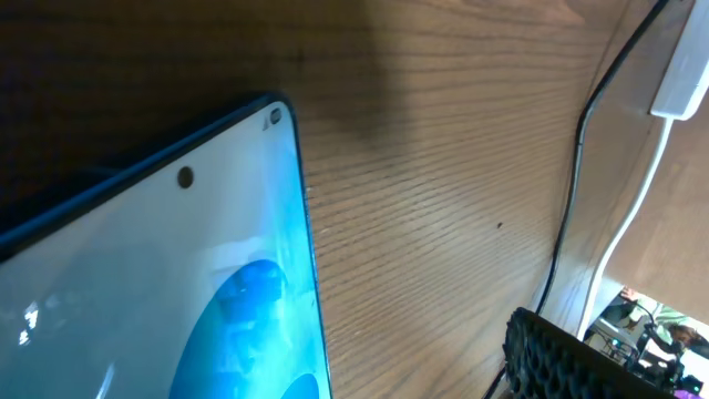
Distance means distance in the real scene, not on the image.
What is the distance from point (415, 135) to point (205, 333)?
0.290 feet

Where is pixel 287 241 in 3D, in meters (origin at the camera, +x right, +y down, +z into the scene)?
(-0.018, 0.011, 0.093)

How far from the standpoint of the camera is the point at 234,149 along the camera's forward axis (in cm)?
7.6

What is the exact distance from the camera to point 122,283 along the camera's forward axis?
0.064 metres

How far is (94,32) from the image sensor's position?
61 millimetres

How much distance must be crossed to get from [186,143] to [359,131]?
0.052 meters

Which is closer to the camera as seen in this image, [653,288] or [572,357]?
[572,357]

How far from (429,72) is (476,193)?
0.243 ft

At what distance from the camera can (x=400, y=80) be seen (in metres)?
0.112

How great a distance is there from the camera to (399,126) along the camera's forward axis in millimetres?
119

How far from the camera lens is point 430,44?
4.50 inches

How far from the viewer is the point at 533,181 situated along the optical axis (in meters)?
0.211

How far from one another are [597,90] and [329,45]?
7.92 inches

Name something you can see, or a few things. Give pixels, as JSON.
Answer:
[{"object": "thin black cable", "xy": [565, 222]}, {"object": "white cord", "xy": [628, 222]}]

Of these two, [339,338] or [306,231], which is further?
[339,338]

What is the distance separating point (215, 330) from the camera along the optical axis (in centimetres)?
8.2

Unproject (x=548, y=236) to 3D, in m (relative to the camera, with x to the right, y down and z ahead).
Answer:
(0.145, 0.028, 0.271)

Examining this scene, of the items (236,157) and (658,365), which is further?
(658,365)
